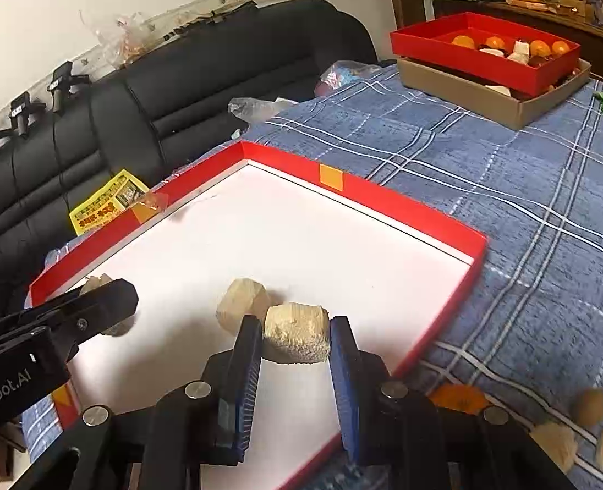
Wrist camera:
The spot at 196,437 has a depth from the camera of 2.6 inches.
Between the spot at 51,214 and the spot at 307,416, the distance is 47.6 inches.
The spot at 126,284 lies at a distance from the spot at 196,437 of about 4.1 inches.
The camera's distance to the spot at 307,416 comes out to 6.2 inches.
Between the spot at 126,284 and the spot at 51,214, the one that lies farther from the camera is the spot at 51,214.
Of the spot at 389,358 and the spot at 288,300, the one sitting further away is the spot at 288,300.
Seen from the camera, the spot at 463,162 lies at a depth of 11.2 inches.
